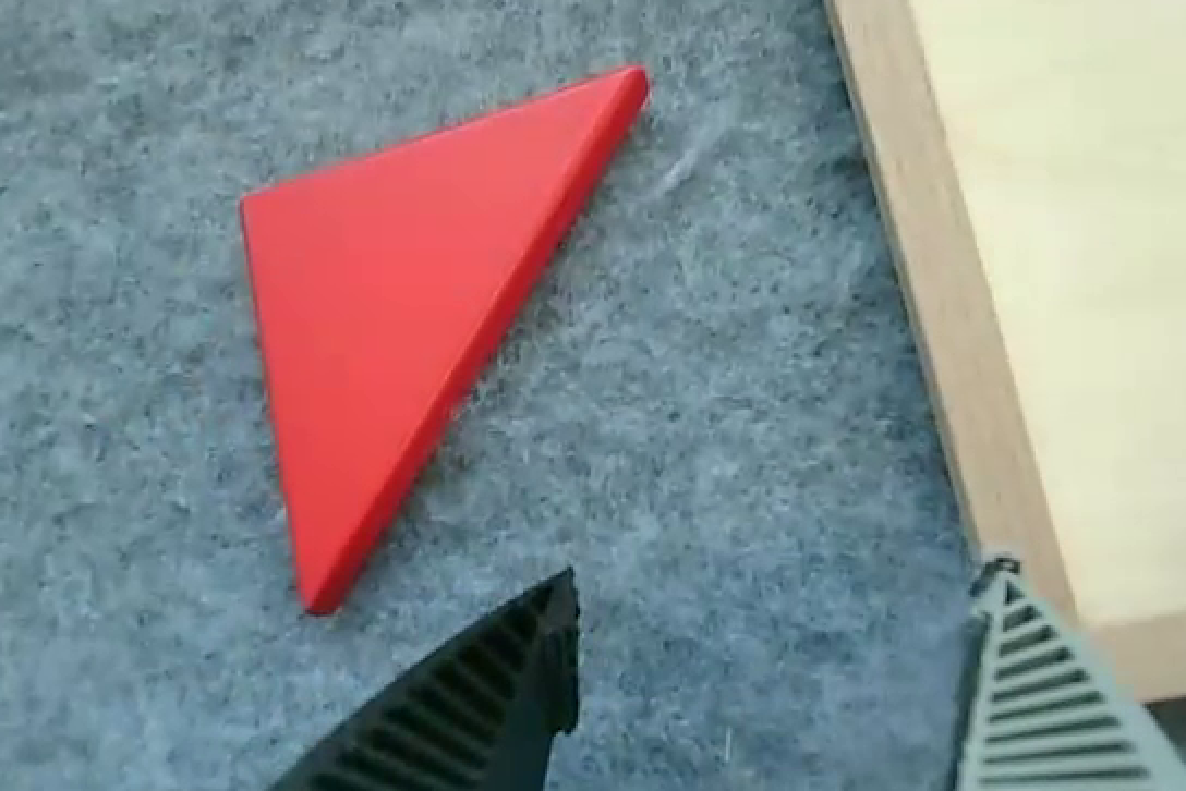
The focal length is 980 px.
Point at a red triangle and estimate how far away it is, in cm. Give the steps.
Pixel: (397, 260)
Edge pixels: (243, 198), (493, 350)
Span in pixels = sqrt((493 - 243)**2 + (350 - 198)**2) = 293 px
Physical span ~ 4.8 cm
Distance from the camera = focal length * physical span / span in pixels = 980 * 4.8 / 293 = 16.1 cm
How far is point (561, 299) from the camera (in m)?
0.152
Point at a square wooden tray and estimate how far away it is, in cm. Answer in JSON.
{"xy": [1091, 110], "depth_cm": 13.8}
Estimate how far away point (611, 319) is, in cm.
15.0
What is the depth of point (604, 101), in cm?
14.6
